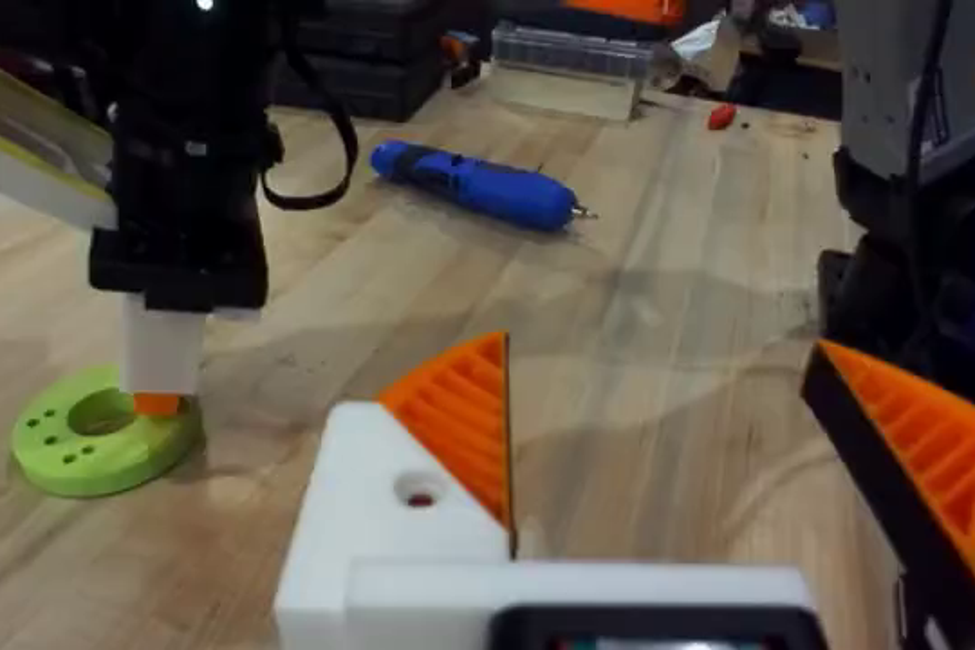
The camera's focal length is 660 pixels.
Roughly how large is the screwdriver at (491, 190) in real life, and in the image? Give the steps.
Actual size: about 21.5 cm
Opposite edges: (373, 164), (593, 214)
Size in the image = sqrt((593 - 373)^2 + (214 - 164)^2) = 226 px
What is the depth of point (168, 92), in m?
0.246
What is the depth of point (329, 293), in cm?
49.3
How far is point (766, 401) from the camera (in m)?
0.427
